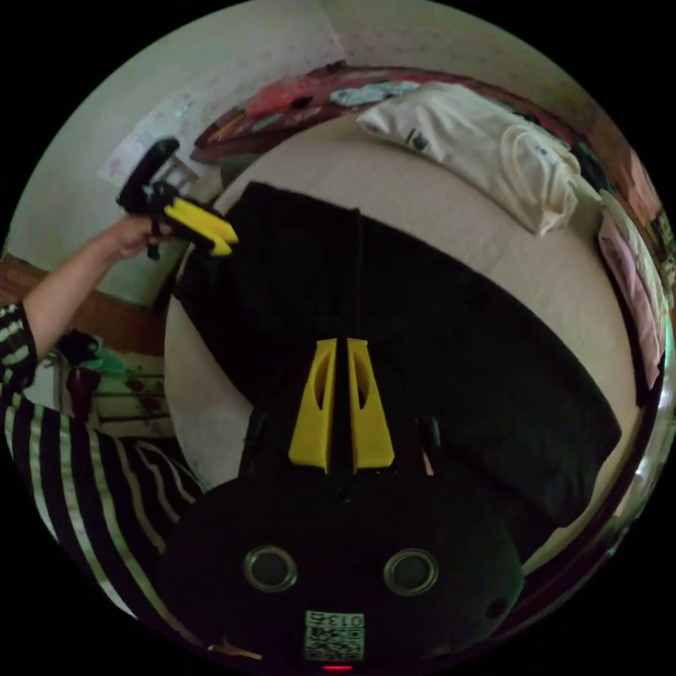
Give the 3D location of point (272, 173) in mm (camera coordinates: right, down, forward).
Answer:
(-158, -396, 344)

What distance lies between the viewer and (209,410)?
10.57 inches

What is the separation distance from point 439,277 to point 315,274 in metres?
0.157

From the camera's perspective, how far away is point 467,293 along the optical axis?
0.656 feet

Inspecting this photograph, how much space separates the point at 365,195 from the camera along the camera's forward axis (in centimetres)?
26.3

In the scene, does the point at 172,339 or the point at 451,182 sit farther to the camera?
the point at 172,339

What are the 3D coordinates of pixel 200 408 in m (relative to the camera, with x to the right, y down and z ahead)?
(-0.236, 0.107, 0.276)

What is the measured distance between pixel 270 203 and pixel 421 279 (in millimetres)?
301

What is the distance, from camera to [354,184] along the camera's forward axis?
0.894ft

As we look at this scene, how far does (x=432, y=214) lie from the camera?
0.230 m

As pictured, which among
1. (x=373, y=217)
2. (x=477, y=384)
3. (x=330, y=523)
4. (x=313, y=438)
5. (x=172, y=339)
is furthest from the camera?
(x=172, y=339)

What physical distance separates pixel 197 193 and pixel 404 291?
1.864 m

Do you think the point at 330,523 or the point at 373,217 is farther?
the point at 373,217

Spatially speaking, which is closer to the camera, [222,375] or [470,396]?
[470,396]

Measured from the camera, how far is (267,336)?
0.249m

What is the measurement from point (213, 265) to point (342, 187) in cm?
26.5

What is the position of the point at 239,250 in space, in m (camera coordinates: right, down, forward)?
(-0.174, -0.162, 0.294)

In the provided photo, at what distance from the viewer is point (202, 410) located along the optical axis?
274 mm

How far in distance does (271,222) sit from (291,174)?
0.521 ft

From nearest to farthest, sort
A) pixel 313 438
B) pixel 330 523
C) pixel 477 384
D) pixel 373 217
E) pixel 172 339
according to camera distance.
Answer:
1. pixel 330 523
2. pixel 313 438
3. pixel 477 384
4. pixel 373 217
5. pixel 172 339

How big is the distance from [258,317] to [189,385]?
19.8 cm

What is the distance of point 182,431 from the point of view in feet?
0.942

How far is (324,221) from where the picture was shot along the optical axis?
264mm
